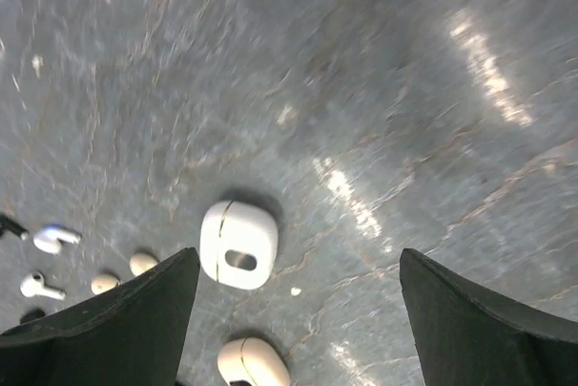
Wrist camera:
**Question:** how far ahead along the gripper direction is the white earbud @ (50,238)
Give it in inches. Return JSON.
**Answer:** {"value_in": 2.8}

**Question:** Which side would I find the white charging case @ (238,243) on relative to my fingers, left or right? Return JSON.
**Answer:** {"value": "left"}

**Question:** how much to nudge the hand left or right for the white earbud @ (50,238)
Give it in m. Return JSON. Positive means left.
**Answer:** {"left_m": 0.177}

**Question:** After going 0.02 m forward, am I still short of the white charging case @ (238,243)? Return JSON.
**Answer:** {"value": true}

